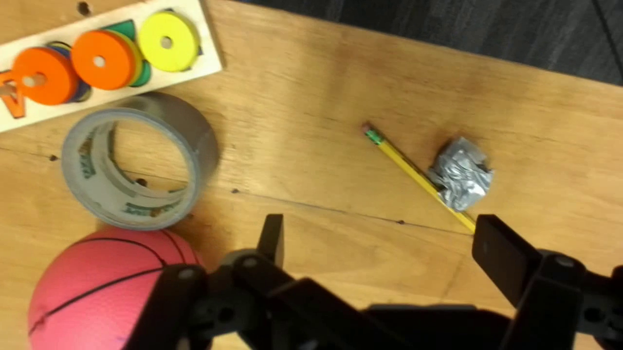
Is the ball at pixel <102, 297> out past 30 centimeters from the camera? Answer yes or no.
No.
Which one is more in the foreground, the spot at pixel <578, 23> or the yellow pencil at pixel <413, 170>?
The yellow pencil at pixel <413, 170>.
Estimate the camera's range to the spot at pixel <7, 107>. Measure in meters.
Roughly 0.256 meters.
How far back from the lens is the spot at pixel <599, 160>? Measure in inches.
Roughly 11.1 inches.
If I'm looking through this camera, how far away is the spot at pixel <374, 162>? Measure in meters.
Roughly 0.286 meters.
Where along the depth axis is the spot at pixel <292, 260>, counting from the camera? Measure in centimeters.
Roughly 33.0 centimeters.
